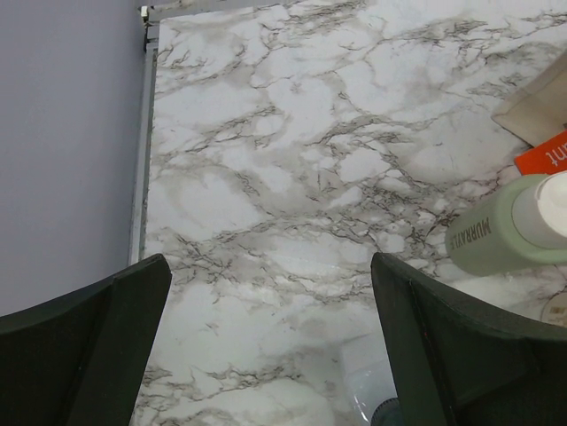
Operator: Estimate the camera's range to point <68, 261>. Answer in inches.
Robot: 14.0 inches
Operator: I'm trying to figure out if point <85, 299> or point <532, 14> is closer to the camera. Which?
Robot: point <85, 299>
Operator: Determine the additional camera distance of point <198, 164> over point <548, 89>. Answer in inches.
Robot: 4.3 inches
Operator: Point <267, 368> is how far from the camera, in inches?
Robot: 14.5 inches
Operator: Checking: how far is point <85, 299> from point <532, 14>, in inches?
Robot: 22.2 inches
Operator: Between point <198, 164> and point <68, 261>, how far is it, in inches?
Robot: 7.0 inches
